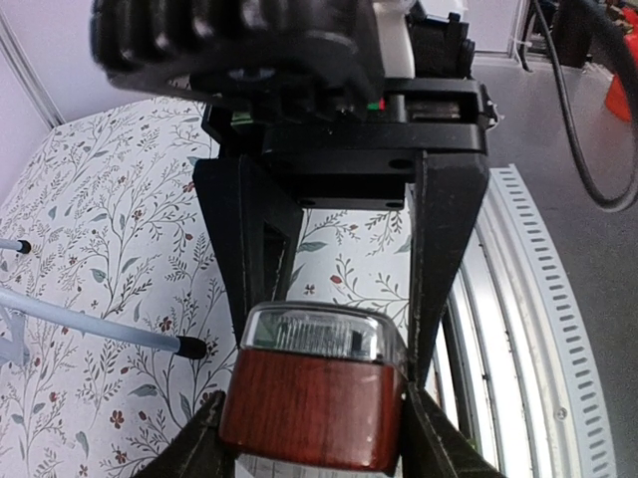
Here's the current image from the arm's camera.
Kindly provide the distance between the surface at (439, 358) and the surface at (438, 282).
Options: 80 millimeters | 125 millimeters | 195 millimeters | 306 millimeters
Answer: 195 millimeters
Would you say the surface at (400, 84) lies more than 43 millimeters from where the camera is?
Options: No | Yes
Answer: Yes
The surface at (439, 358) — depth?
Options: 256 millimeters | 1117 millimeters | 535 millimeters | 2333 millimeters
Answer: 256 millimeters
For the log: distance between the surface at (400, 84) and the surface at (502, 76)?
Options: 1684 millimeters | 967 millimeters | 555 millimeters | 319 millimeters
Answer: 555 millimeters
